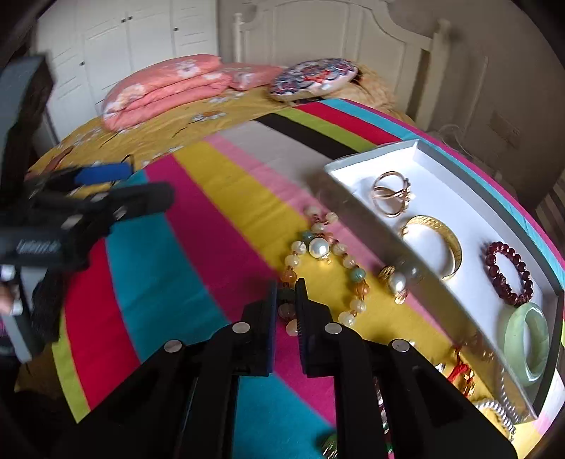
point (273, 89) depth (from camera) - 0.737 meters
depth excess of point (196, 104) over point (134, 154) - 0.284 meters
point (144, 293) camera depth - 0.127 meters
